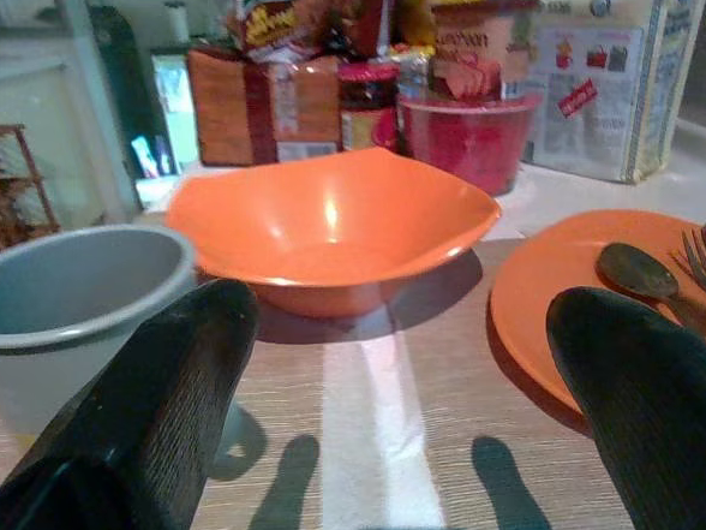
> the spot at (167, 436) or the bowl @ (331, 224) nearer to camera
the spot at (167, 436)
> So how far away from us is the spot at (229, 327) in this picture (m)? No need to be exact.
approx. 0.09m
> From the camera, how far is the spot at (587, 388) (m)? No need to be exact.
approx. 0.09m
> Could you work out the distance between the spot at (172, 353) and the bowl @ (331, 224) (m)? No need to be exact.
approx. 0.29m
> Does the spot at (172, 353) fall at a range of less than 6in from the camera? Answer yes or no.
yes
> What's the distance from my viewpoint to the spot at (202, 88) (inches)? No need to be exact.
approx. 20in
